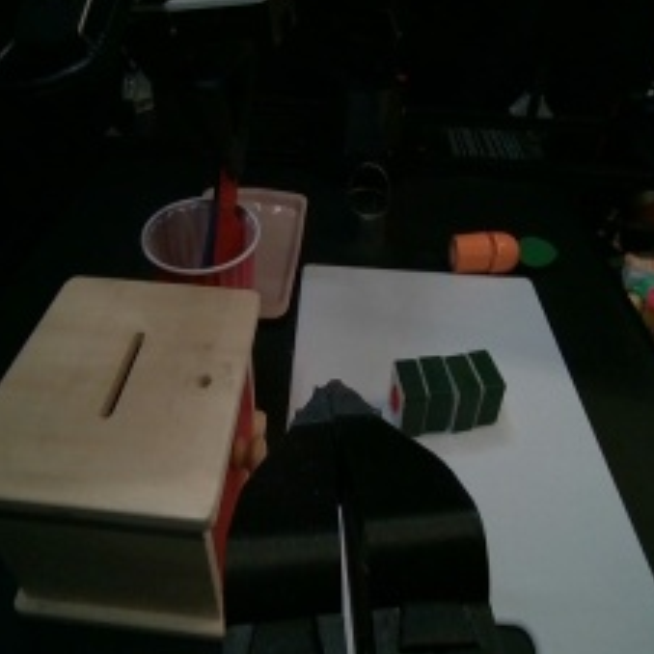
Camera-to-pixel (397, 473) range?
[A] 89 mm
[B] 146 mm
[C] 240 mm
A
Camera-to-pixel (478, 311) range?
[A] 124 mm
[B] 1057 mm
[C] 253 mm
[D] 517 mm
D
Camera-to-pixel (149, 600) range?
[A] 132 mm
[B] 28 mm
[C] 287 mm
[D] 60 mm
C
Camera-to-pixel (105, 296) range?
[A] 173 mm
[B] 620 mm
[C] 91 mm
[D] 328 mm
D
Camera-to-pixel (134, 212) range?
[A] 627 mm
[B] 132 mm
[C] 1366 mm
[D] 288 mm
A
